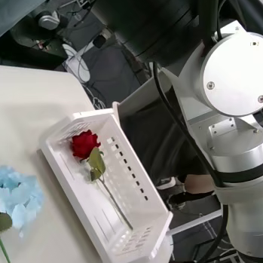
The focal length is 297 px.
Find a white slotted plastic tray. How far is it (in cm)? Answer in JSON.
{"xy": [146, 211], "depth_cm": 88.4}
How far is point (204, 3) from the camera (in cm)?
21.0
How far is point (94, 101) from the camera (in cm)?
290.8
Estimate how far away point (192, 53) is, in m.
0.24
